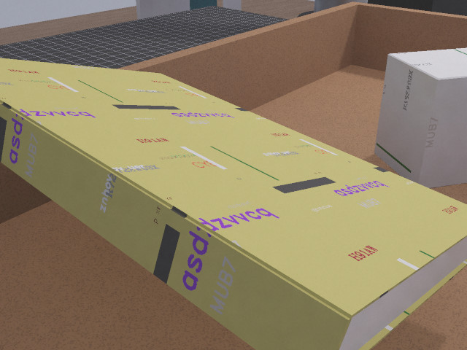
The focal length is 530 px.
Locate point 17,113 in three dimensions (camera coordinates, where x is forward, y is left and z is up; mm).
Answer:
(203, 83, 24)

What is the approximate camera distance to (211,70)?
1.474 feet

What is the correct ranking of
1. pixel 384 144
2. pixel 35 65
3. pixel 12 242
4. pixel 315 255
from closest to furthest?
pixel 315 255 < pixel 35 65 < pixel 12 242 < pixel 384 144

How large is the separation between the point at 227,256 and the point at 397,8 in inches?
20.97

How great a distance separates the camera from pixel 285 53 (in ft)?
1.739

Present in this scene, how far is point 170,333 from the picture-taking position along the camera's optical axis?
0.251 metres

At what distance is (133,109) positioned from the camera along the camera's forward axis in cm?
25.4

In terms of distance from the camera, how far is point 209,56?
0.442 meters

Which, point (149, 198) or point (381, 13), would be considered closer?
point (149, 198)

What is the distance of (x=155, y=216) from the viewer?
0.528ft

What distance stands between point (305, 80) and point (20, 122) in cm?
41.6

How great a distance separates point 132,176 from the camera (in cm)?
17.1

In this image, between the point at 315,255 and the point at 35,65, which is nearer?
the point at 315,255

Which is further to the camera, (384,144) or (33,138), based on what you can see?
(384,144)

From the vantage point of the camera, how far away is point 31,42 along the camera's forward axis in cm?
75.8

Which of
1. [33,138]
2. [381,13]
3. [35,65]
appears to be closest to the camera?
[33,138]

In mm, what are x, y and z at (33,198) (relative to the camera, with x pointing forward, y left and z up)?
(349, 132, -16)

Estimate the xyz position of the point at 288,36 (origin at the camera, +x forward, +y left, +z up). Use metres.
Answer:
(0.525, -0.055, 0.138)

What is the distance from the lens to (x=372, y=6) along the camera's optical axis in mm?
607

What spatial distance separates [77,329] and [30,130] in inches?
4.22

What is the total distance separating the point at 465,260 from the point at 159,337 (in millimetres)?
149

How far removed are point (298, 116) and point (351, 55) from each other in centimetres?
19.0

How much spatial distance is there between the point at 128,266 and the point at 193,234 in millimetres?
156
